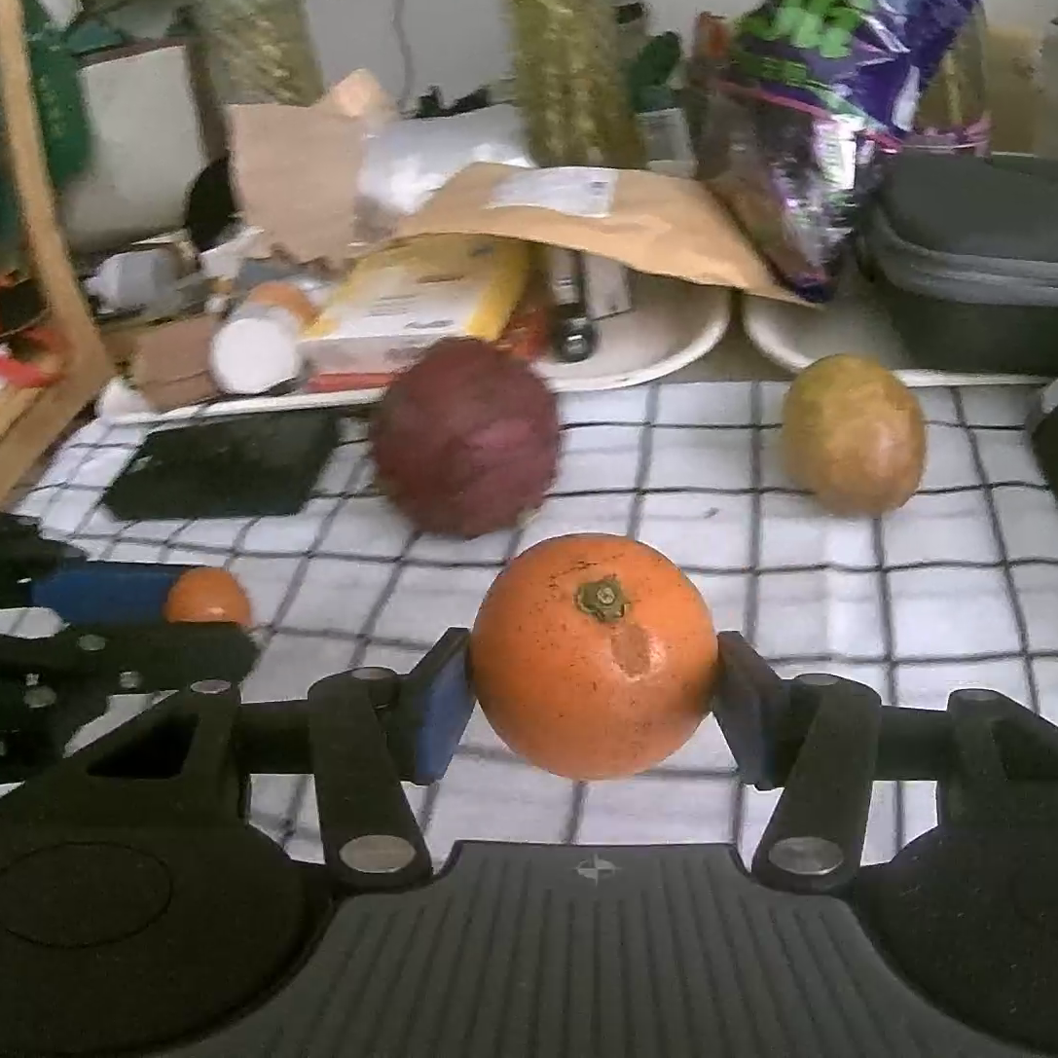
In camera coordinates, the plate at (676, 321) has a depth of 37 cm.
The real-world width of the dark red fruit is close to 7 cm.
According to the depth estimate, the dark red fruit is 25 cm from the camera.
